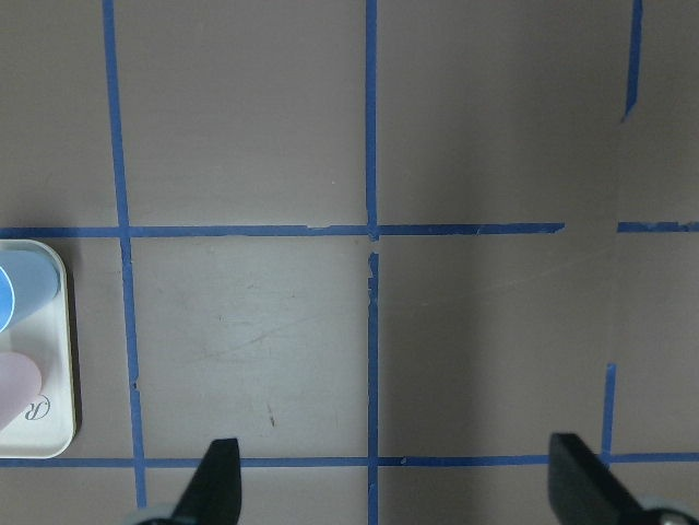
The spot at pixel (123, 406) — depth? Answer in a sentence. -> It's roughly 0.520 m from the lens.
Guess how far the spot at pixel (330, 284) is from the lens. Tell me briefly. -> Somewhere near 0.503 m.
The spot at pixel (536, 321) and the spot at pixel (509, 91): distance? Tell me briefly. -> roughly 0.225 m
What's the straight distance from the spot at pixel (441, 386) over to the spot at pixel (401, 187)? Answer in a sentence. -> That's roughly 0.206 m.
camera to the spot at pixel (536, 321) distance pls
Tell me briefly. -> 0.508 m.
